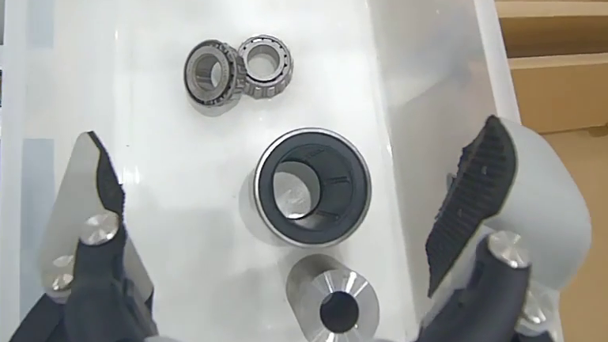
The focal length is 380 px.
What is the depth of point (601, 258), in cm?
23.2
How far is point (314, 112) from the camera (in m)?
0.237
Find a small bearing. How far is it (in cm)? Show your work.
Pixel: (265, 57)
Edge pixels: (262, 36), (271, 97)
Size in the image = √((271 − 262)² + (97 − 36)²) = 62 px
Actual size ≈ 3.7 cm
Distance = focal length × actual size ÷ size in the image = 380 × 3.7 ÷ 62 = 22.7 cm
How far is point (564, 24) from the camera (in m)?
0.197
